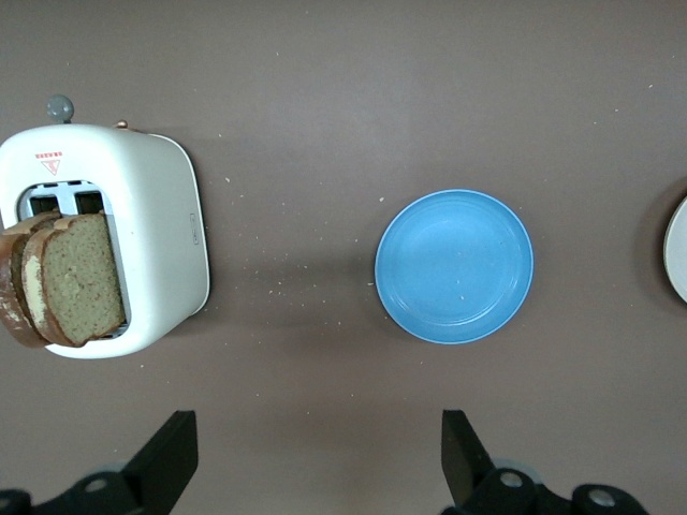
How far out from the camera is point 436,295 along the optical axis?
546 millimetres

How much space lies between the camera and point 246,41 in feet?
1.622

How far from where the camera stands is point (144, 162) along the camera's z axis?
1.313 feet

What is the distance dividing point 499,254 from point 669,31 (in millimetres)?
322

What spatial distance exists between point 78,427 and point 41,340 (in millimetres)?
335

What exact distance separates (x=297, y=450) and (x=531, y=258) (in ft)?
1.376

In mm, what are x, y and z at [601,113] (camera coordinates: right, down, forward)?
(312, -183, 506)

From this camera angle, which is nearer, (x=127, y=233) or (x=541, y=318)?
(x=127, y=233)

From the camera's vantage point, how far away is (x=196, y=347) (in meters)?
0.572

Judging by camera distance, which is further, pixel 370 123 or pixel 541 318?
pixel 541 318

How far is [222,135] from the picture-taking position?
1.693ft

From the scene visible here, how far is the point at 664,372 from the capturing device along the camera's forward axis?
1.874ft

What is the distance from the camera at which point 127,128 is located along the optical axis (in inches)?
20.00

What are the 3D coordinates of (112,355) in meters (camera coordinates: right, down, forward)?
(-0.230, 0.091, 0.403)

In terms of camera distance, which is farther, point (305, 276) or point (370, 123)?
point (305, 276)

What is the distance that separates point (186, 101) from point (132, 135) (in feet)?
0.390

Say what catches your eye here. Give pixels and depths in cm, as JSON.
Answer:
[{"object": "blue plate", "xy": [454, 265], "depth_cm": 53.9}, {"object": "white toaster", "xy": [161, 236], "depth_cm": 41.3}]

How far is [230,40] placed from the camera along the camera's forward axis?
1.622ft
